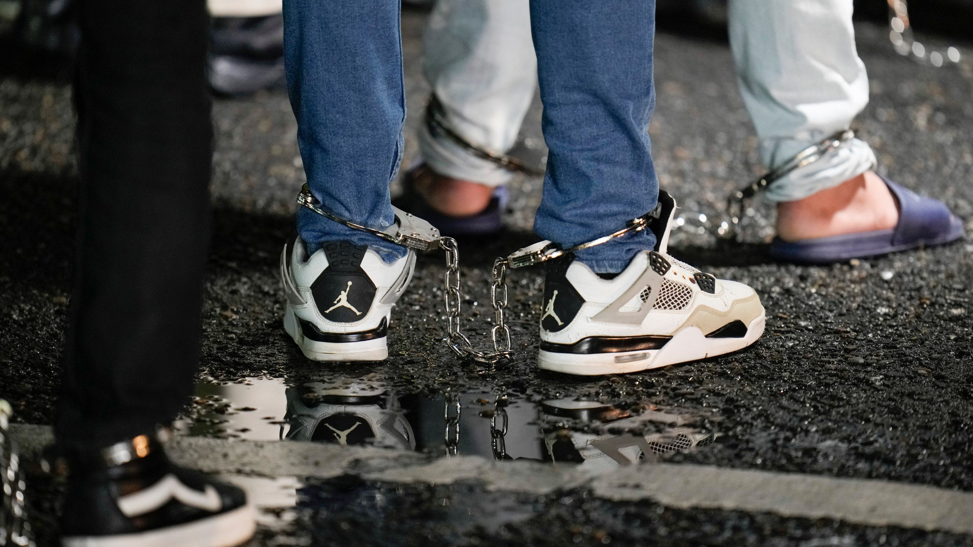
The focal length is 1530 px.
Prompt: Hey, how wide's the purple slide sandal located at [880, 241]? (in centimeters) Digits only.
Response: 9.9

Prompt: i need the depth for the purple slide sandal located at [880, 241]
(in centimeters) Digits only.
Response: 197.7

